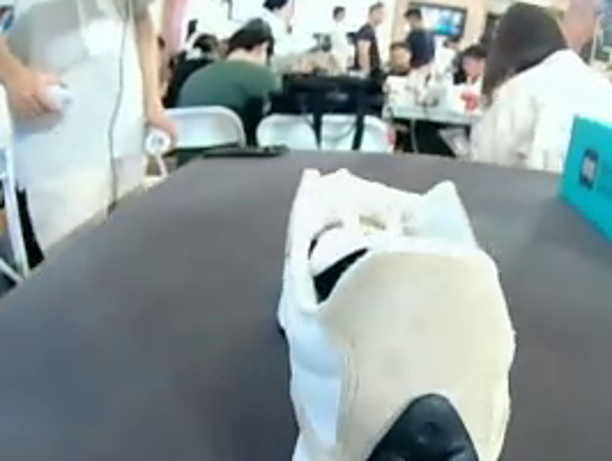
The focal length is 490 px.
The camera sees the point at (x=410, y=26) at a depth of 4528mm.
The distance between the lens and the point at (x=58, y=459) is 214mm.
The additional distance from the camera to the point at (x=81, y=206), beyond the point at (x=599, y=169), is 419mm.
